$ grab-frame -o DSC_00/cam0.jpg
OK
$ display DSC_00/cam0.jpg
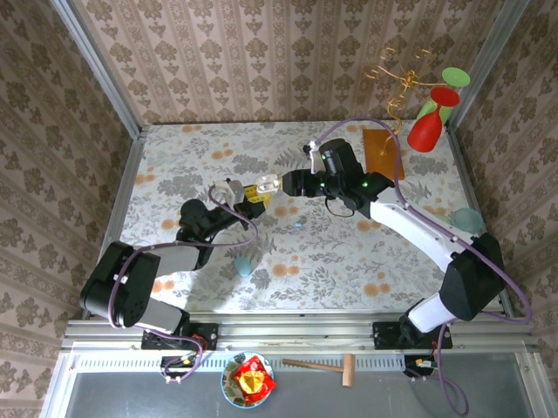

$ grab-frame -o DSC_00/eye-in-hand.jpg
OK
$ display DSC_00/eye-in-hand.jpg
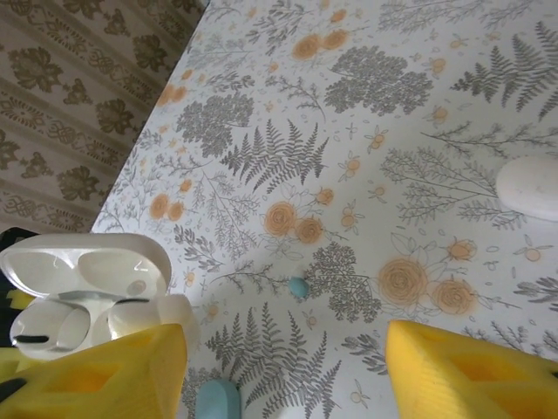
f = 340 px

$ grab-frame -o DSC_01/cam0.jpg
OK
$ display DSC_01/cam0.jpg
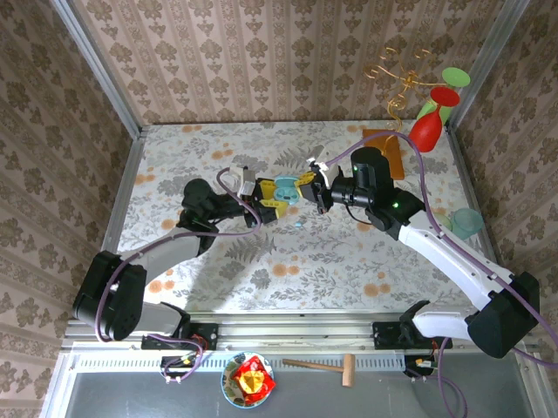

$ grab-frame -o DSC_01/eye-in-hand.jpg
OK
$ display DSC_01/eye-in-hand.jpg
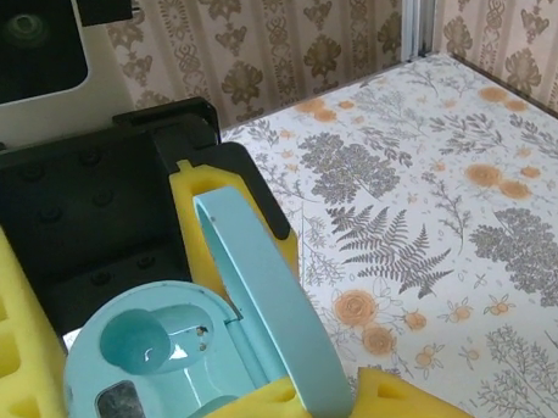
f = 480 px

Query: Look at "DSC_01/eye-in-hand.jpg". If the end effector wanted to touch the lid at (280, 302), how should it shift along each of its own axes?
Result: 0.3 in left, 1.1 in up and 0.2 in back.
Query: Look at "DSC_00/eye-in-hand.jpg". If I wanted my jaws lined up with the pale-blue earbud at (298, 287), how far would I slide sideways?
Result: 0.7 in right.
